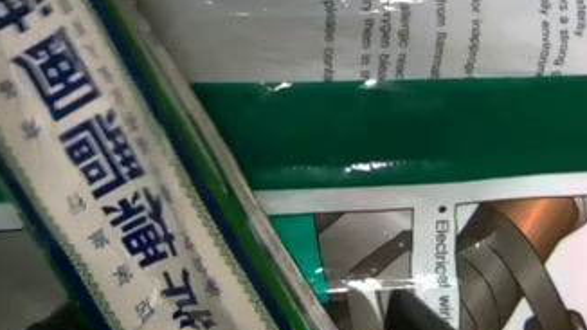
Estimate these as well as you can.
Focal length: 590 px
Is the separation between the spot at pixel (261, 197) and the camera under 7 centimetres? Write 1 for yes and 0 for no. 0
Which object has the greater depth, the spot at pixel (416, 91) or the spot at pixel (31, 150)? The spot at pixel (416, 91).
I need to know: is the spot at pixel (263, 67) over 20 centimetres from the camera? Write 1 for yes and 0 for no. 0
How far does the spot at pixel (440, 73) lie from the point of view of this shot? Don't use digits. Eleven centimetres.
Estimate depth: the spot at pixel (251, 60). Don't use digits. Ten centimetres.
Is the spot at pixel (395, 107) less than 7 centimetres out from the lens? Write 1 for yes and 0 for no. 0
